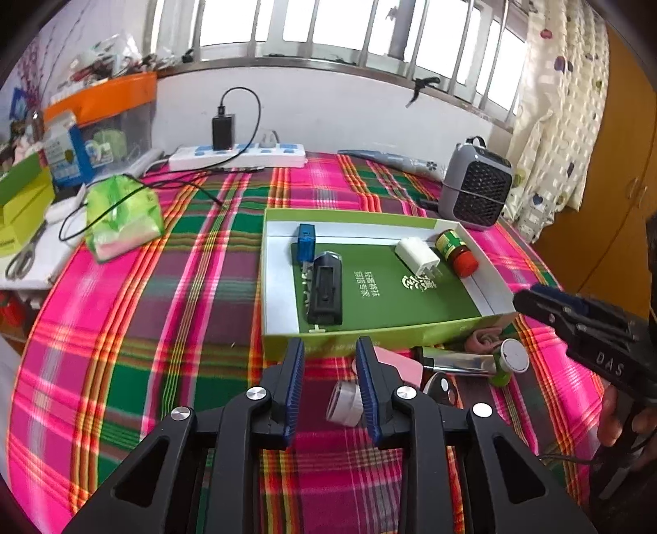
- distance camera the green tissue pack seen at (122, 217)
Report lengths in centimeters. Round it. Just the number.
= 19
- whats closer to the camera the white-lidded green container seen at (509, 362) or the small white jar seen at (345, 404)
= small white jar
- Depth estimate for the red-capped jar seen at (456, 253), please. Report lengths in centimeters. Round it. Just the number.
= 26
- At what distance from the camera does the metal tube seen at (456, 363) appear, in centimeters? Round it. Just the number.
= 17
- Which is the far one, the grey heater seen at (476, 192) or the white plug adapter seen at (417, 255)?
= grey heater
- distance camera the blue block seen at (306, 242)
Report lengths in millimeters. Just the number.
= 208
